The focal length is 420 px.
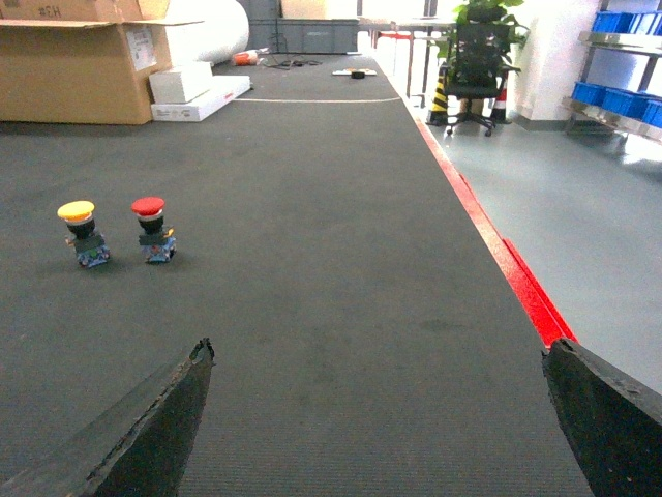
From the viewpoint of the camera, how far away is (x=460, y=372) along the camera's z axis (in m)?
0.378

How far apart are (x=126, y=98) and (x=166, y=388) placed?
1.229 m

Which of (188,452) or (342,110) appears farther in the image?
(342,110)

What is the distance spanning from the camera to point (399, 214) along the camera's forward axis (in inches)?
26.51

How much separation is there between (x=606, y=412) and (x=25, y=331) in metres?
0.503

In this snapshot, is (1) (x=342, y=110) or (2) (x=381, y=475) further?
(1) (x=342, y=110)

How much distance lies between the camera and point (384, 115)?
1258mm

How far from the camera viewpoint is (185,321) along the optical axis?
1.423 ft

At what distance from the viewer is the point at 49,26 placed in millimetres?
968

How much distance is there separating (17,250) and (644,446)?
26.98 inches

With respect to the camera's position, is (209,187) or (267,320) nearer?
(267,320)

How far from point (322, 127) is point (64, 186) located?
2.049 ft

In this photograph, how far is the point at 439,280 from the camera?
1.663ft

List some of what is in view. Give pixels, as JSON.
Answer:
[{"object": "office chair", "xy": [475, 62]}]

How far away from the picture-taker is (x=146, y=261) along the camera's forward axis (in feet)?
1.748

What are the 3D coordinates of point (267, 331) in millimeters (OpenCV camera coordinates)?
(-71, 75, 422)

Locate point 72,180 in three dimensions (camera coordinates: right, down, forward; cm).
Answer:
(-50.3, -14.7, 78.6)

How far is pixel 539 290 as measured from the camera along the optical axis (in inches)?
19.37
